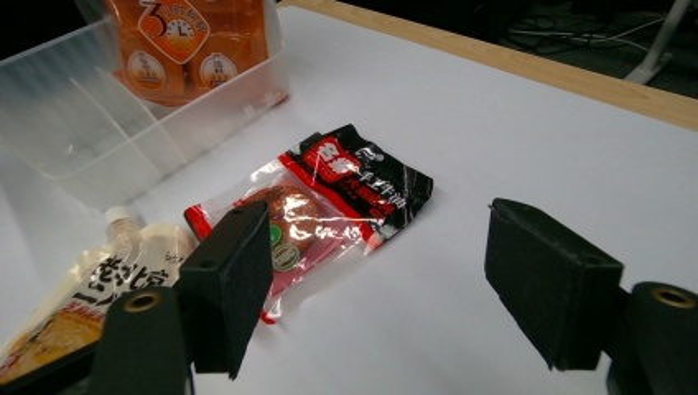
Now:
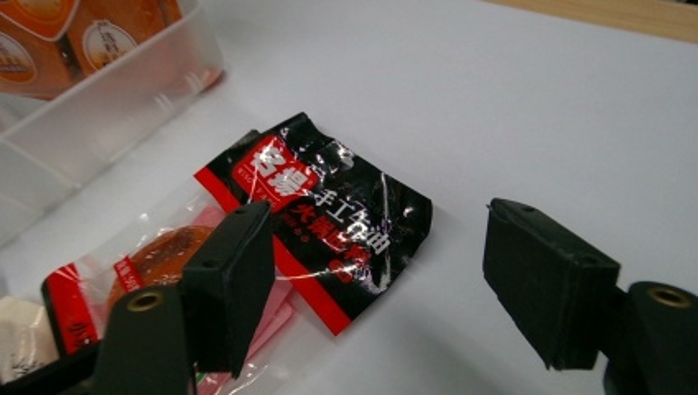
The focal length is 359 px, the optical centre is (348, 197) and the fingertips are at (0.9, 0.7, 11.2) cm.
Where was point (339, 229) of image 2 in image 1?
[375, 193]
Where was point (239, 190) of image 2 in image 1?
[309, 167]
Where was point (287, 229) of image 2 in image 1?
[342, 191]
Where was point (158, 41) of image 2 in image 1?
[254, 71]
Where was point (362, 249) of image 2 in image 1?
[389, 204]
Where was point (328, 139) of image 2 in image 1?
[367, 141]
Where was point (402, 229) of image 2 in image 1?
[413, 196]
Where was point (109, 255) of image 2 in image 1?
[226, 200]
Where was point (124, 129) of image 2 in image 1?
[220, 127]
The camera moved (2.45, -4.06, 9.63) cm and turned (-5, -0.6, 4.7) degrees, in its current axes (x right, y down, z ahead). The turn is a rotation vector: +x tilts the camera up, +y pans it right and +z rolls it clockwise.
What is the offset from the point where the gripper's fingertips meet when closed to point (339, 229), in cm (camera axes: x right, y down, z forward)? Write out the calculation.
In image 1: (375, 193)
Lens distortion: small
Without the rotation = (375, 193) rotated by (5, 0.6, -4.7) degrees = (377, 159)
Disparity in y = 159 − 229 = -70 px
Pixels from centre = 159 − 197 = -38 px
Depth = (focal length × move down − pixels from centre × move ahead) / disparity = (359 × (-4.06) − (-38) × 9.63) / (-70) = (-1457.54 − (-365.94)) / (-70) = -1091.6 / (-70) = 15.6 cm
Right of the camera = (x − centre x) × depth / focal length = (339 − 348) × 15.6 / 359 = -0.4 cm
Down from the camera = (y − centre y) × depth / focal length = (229 − 197) × 15.6 / 359 = 1.4 cm
Offset = (right, down, depth) − fingertips = (-0.4, 1.4, 15.6) − (0.9, 0.7, 11.2) = (-1.3, 0.7, 4.4) cm
Between the fingers? no
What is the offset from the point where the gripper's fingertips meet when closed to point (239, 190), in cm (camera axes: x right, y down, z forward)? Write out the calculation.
In image 1: (309, 167)
Lens distortion: small
Without the rotation = (309, 167) rotated by (5, 0.6, -4.7) degrees = (309, 138)
Disparity in x = 309 − 239 = 70 px
Pixels from centre = 309 − 348 = -39 px
Depth = (focal length × move right − pixels from centre × move ahead) / disparity = (359 × 2.45 − (-39) × 9.63) / 70 = (879.55 − (-375.57)) / 70 = 1255.12 / 70 = 17.9 cm
Right of the camera = (x − centre x) × depth / focal length = (239 − 348) × 17.9 / 359 = -5.4 cm
Down from the camera = (y − centre y) × depth / focal length = (190 − 197) × 17.9 / 359 = -0.3 cm
Offset = (right, down, depth) − fingertips = (-5.4, -0.3, 17.9) − (0.9, 0.7, 11.2) = (-6.3, -1.0, 6.7) cm
Between the fingers? no
